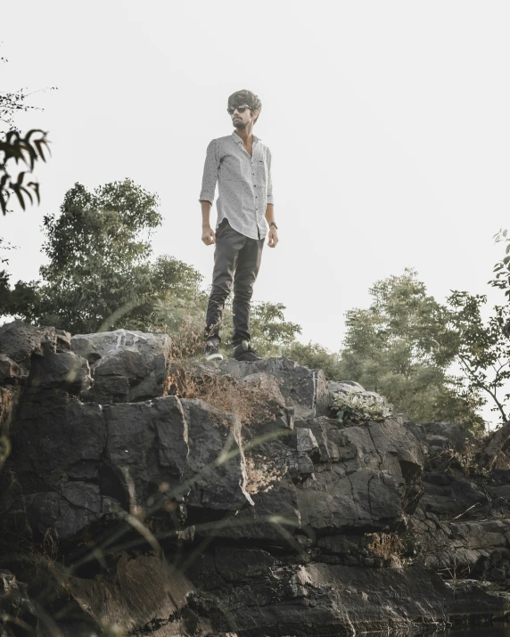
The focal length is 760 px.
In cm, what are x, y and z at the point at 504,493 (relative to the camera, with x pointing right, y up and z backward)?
(505, -354, -1546)

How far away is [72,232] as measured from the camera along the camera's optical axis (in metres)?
31.7

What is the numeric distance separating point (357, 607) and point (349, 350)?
27155 mm

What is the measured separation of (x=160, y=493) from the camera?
8133 millimetres

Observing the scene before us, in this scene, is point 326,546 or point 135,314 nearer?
point 326,546

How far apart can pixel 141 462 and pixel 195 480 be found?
2.16 feet

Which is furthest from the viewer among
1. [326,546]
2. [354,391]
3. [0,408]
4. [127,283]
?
[127,283]

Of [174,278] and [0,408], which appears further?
[174,278]

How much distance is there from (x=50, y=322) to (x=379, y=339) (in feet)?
52.3

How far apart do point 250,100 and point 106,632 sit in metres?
7.57

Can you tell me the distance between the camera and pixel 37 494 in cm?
796

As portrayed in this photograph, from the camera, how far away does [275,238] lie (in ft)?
39.1

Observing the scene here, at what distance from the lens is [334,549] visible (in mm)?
10148

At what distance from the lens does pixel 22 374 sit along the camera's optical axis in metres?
8.19

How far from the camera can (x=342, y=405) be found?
11.9 meters

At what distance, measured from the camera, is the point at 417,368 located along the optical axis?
3303 centimetres

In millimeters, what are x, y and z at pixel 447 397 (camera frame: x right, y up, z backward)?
(6065, -2505, -24078)

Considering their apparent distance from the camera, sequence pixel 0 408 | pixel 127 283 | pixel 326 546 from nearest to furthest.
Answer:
pixel 0 408
pixel 326 546
pixel 127 283

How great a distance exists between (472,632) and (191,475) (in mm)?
3957

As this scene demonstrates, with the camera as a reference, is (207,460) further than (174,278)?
No

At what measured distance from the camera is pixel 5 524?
7.83 metres

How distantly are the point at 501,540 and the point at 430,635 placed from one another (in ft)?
16.1

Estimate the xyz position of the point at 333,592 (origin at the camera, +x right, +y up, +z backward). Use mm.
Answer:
(983, -3412, -9508)
